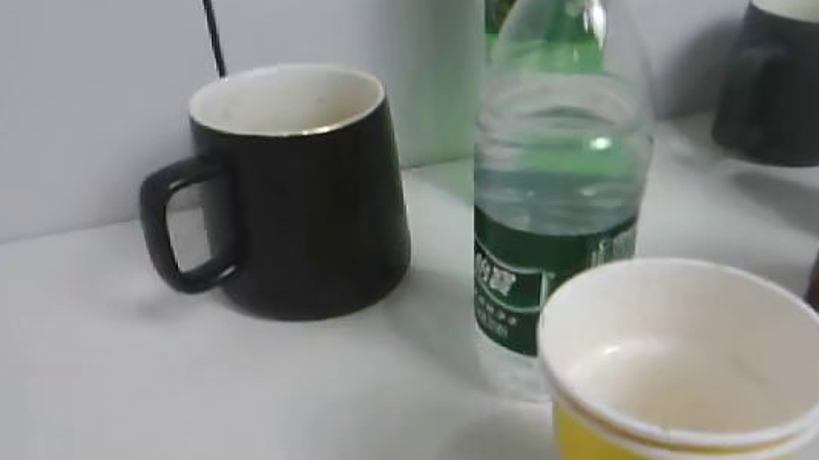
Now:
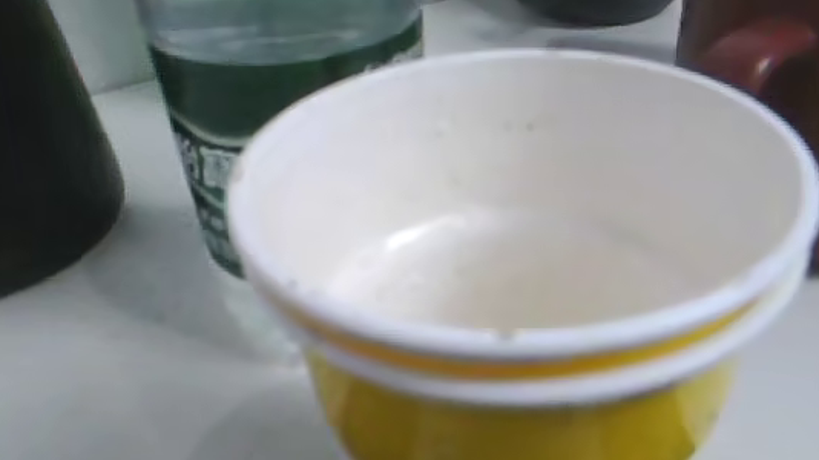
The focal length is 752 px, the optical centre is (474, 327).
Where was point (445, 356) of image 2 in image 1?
[631, 432]
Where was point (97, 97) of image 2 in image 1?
hidden
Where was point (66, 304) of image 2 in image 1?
[373, 330]
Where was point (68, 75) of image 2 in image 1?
[399, 182]
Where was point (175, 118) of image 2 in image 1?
[478, 244]
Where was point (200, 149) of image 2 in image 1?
[492, 268]
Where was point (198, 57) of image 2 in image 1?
[508, 221]
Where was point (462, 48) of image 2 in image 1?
[664, 169]
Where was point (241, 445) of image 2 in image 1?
[478, 446]
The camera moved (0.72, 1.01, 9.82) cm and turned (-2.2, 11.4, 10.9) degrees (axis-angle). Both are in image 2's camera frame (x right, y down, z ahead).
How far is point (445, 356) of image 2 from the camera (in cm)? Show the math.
Match in image 1: (631, 432)
Lens distortion: small
Corrected for the turn = (631, 432) rotated by (2.2, -11.4, -10.9) degrees = (493, 384)
Disparity in x = 493 - 445 = 48 px
Pixels from centre = 493 - 474 = 19 px
Depth = (focal length * move right - pixels from centre * move ahead) / disparity = (752 * 0.72 - 19 * 9.82) / 48 = (541.44 - 186.58) / 48 = 354.86 / 48 = 7.4 cm
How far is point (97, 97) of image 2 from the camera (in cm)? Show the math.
Match in image 1: hidden, so can't triangulate
Estimated depth: about 32.7 cm
